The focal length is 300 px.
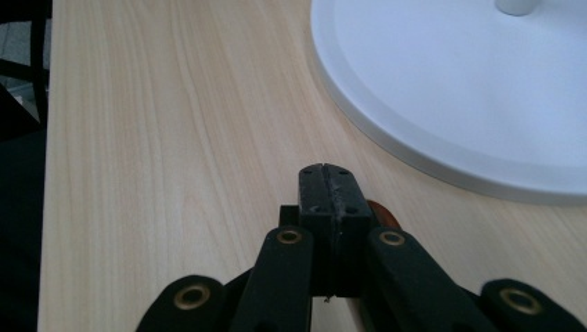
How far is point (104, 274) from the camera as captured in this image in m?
0.12

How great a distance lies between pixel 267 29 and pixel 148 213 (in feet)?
0.40

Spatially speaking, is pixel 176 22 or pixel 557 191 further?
pixel 176 22

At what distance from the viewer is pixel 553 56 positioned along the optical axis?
0.459ft

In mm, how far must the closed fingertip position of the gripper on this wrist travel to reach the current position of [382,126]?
43

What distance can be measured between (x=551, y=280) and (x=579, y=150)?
0.173ft

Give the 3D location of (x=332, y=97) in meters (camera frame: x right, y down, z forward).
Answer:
(0.020, -0.034, 0.152)

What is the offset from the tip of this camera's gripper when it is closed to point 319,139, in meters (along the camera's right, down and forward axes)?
(0.004, -0.019, 0.032)

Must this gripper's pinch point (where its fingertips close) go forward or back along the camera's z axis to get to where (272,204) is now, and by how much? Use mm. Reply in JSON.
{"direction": "forward", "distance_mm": 19}

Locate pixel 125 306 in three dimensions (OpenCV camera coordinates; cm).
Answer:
(-6.7, 5.6, 11.9)

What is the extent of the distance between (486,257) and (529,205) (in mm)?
30

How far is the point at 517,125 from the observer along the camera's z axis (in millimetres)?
126

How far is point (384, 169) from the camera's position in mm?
135

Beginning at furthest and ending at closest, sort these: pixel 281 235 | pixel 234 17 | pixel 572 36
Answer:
pixel 234 17
pixel 572 36
pixel 281 235

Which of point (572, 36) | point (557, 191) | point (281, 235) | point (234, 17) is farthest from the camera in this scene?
point (234, 17)

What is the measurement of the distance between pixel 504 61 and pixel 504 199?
0.218 feet

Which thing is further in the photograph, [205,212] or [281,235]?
[205,212]

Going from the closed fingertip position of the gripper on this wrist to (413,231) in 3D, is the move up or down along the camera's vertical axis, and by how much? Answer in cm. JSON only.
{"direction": "down", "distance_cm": 2.0}

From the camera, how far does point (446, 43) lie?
0.15 metres

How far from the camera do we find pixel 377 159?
13.7 centimetres

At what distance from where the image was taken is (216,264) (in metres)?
0.12

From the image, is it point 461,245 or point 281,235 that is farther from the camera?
point 461,245

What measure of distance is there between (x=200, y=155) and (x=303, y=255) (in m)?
0.10

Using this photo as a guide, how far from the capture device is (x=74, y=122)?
6.41 inches

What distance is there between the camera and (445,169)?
0.407 ft

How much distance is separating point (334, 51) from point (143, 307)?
0.469ft

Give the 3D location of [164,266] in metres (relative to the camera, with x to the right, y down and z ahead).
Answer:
(-0.054, 0.042, 0.124)
